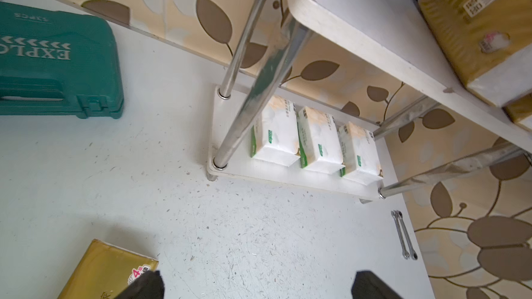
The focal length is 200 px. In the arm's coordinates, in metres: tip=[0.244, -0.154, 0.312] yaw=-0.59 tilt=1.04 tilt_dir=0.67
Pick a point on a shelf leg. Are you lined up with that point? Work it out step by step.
Shelf leg: at (294, 34)
Going straight down, the gripper lands at: (174, 283)
Gap right in the image ≈ 0.023 m
Gap up in the image ≈ 0.169 m
Image right, in the arm's axes = (cos(yaw), sin(yaw)) = (cos(-0.59), sin(-0.59)) = (0.831, -0.556)
Image up, in the arm's axes = (-sin(yaw), cos(yaw)) = (0.556, 0.831)
Move = gap right * image right + gap up * image up = 0.023 * (0.831, -0.556) + 0.169 * (0.556, 0.831) = (0.113, 0.128) m
Target = tip + move = (0.244, -0.154) + (0.113, 0.128) = (0.357, -0.026) m
Distance to move = sqrt(0.113^2 + 0.128^2) = 0.171 m
Lined up (within 0.02 m)? 0.171 >= 0.02, so no
